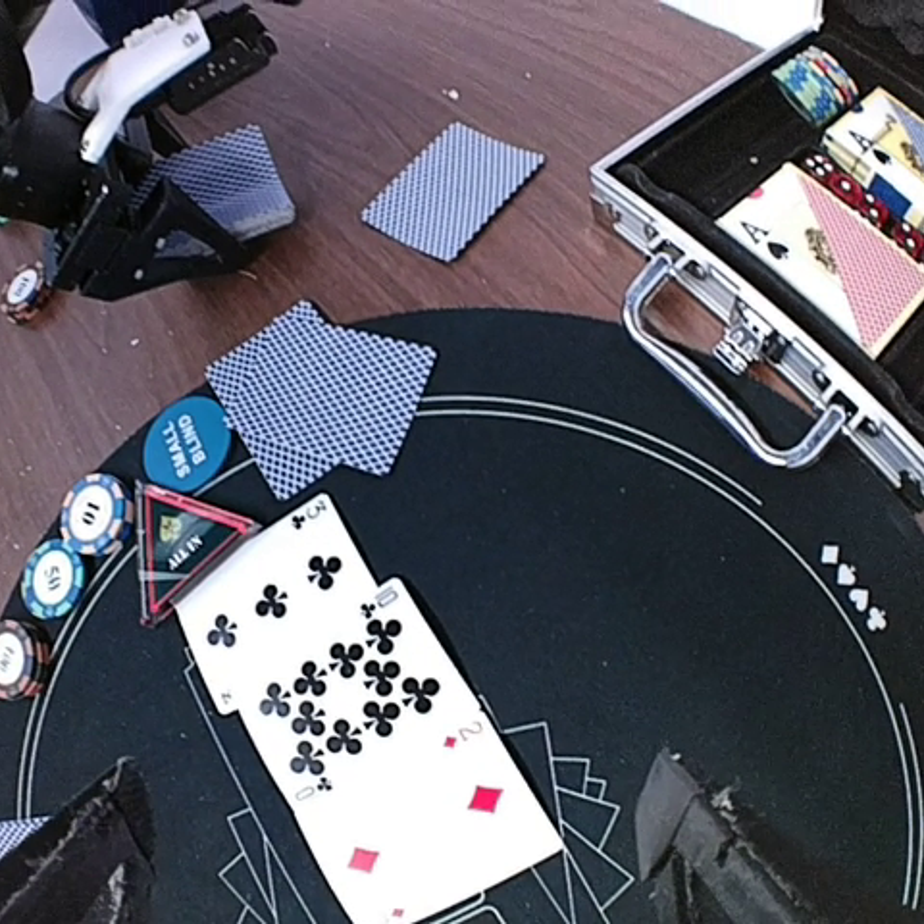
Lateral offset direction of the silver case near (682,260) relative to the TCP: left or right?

right

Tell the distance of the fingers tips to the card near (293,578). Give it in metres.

0.176 m

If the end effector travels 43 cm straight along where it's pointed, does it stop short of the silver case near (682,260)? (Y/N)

N

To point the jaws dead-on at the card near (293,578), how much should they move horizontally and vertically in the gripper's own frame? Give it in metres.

0.042 m left; 0.064 m down

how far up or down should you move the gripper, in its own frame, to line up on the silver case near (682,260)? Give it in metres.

0.063 m up

